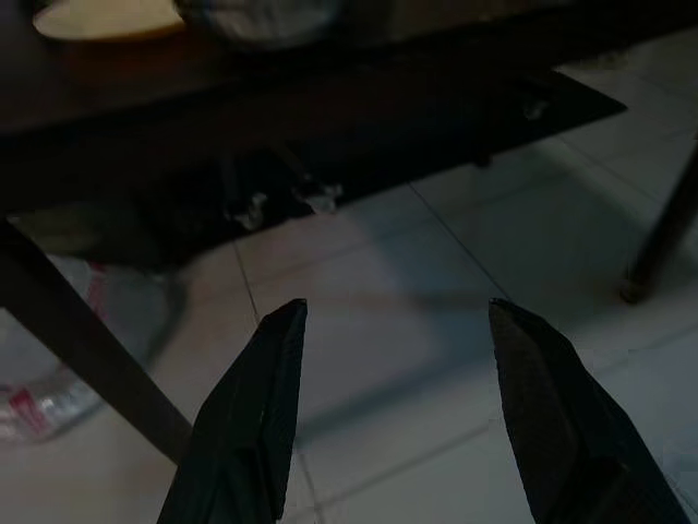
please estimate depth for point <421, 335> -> 36.4in
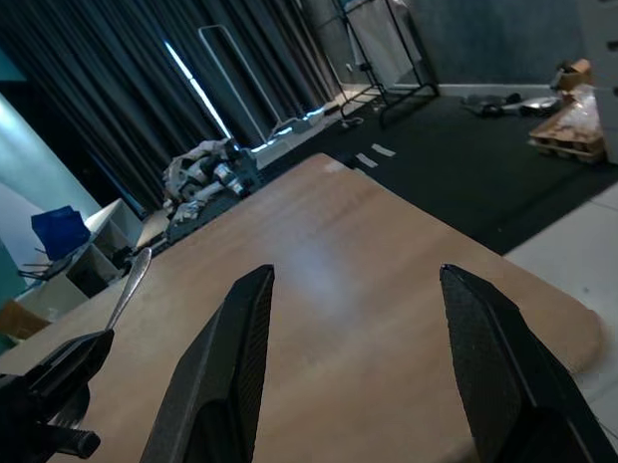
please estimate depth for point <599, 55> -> 41.9in
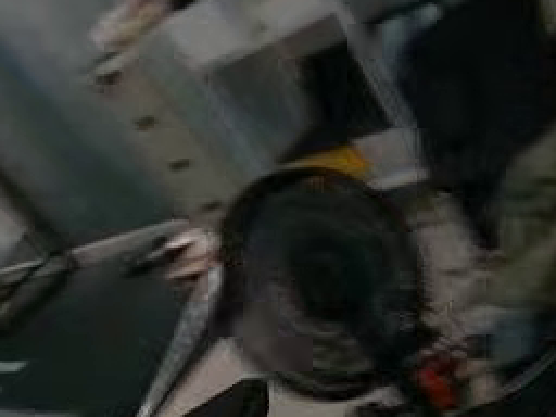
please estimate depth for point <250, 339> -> 44.5in
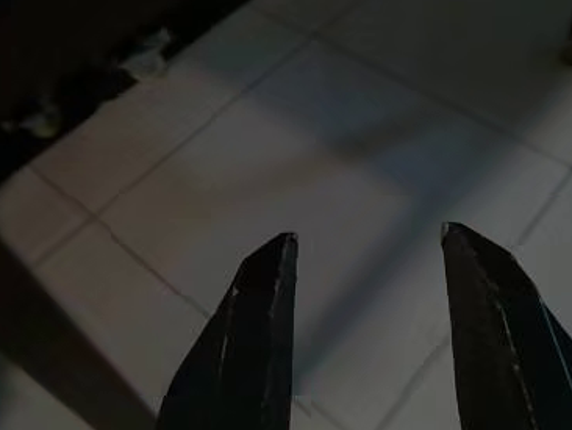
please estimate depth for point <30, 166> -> 40.8in
